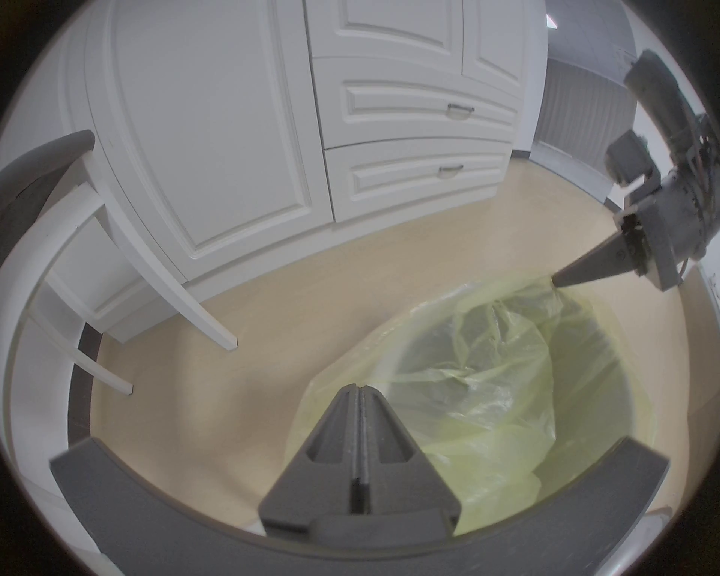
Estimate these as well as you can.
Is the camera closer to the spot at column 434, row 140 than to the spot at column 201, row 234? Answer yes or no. No.
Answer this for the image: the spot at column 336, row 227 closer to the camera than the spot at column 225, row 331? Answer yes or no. No.
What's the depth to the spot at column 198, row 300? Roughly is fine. 44 centimetres.
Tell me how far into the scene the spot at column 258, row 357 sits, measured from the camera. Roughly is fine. 35 centimetres.
